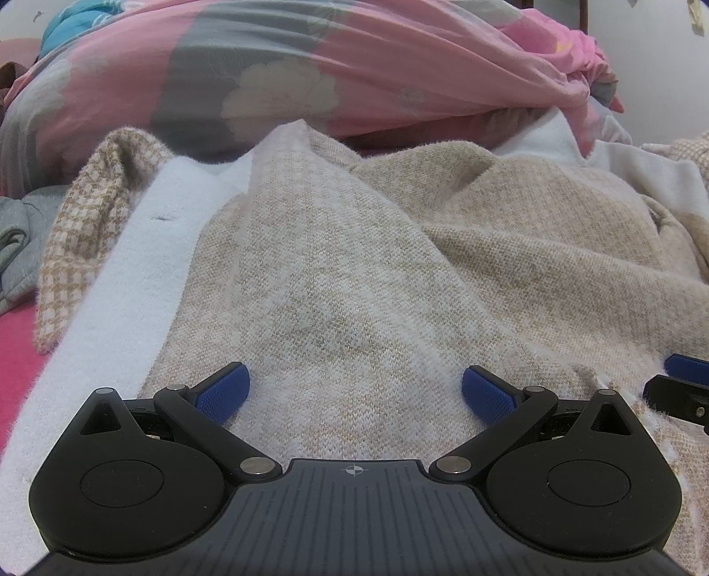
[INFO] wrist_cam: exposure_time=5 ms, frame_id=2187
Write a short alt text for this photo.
A black gripper with blue pads in front of a heap of soft fabrics and bedding.
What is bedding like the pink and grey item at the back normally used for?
It is normally used to cover a person and keep them warm in bed.
what depth is the spot at pixel [90, 198] at
0.188 metres.
Let me know the depth of the beige knit cardigan seen at [355, 274].
0.144 metres.
Compare the spot at pixel [212, 82] with the spot at pixel [434, 347]: which one is closer to the camera?
The spot at pixel [434, 347].
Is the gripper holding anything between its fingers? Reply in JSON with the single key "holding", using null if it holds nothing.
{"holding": null}
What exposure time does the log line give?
The log line gives an exposure time of 5 ms.
